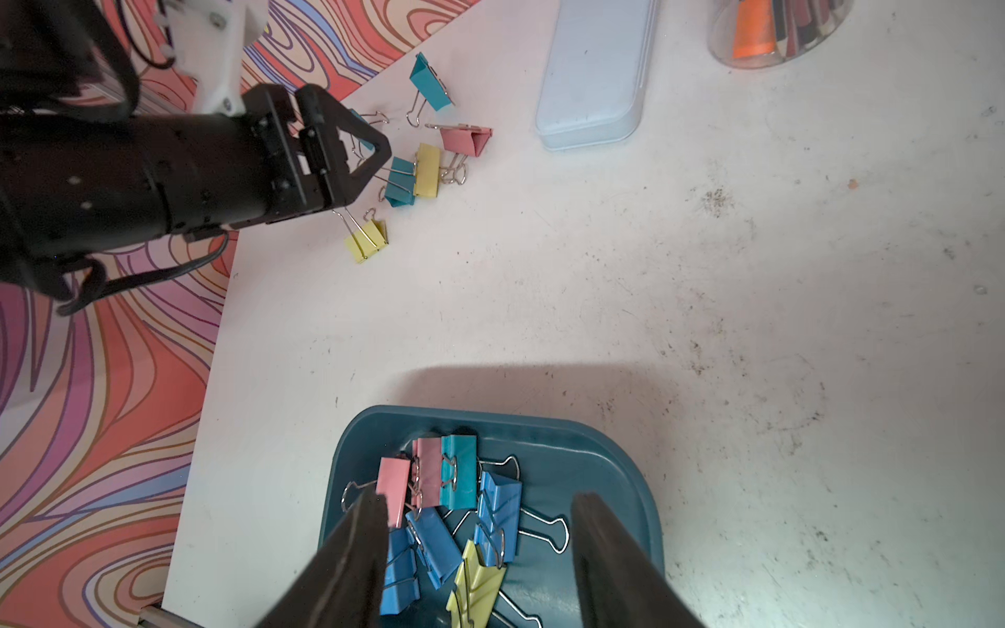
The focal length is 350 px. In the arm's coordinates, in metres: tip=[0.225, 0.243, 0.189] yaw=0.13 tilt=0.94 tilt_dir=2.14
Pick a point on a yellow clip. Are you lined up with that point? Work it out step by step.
Yellow clip: pixel (469, 607)
Spot straight below the gripper: (618, 478)
Offset right in the image: about -0.110 m
Offset up in the image: about -0.082 m
Image right, in the arm's axes = (cos(yaw), sin(yaw)) = (cos(0.13), sin(0.13)) = (0.992, 0.130)
Image up, in the arm's axes = (-sin(yaw), cos(yaw)) = (-0.130, 0.992)
Move = offset right * image right + offset up * image up = -0.110 * (0.992, 0.130) + (-0.082) * (-0.130, 0.992) = (-0.098, -0.096) m
Goal = tip + move = (0.225, 0.243) + (-0.098, -0.096) = (0.127, 0.147) m
Length of the move = sqrt((-0.098)^2 + (-0.096)^2) = 0.137 m
Lined up (within 0.02 m)? 0.137 >= 0.02, so no
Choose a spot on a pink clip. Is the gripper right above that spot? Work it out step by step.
Pink clip: pixel (427, 454)
Spot straight below the gripper: (618, 478)
Offset right in the image: about -0.150 m
Offset up in the image: about 0.013 m
Image right, in the arm's axes = (cos(yaw), sin(yaw)) = (cos(0.13), sin(0.13)) = (0.992, 0.130)
Image up, in the arm's axes = (-sin(yaw), cos(yaw)) = (-0.130, 0.992)
Move = offset right * image right + offset up * image up = -0.150 * (0.992, 0.130) + 0.013 * (-0.130, 0.992) = (-0.150, -0.007) m
Goal = tip + move = (0.225, 0.243) + (-0.150, -0.007) = (0.075, 0.236) m
Length of the move = sqrt((-0.150)^2 + (-0.007)^2) = 0.150 m
Lined up (within 0.02 m)? 0.150 >= 0.02, so no
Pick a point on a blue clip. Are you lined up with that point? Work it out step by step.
Blue clip: pixel (441, 559)
Spot straight below the gripper: (618, 478)
Offset right in the image: about -0.141 m
Offset up in the image: about -0.059 m
Image right, in the arm's axes = (cos(yaw), sin(yaw)) = (cos(0.13), sin(0.13)) = (0.992, 0.130)
Image up, in the arm's axes = (-sin(yaw), cos(yaw)) = (-0.130, 0.992)
Move = offset right * image right + offset up * image up = -0.141 * (0.992, 0.130) + (-0.059) * (-0.130, 0.992) = (-0.132, -0.077) m
Goal = tip + move = (0.225, 0.243) + (-0.132, -0.077) = (0.093, 0.166) m
Length of the move = sqrt((-0.132)^2 + (-0.077)^2) = 0.153 m
Lined up (within 0.02 m)? 0.153 >= 0.02, so no
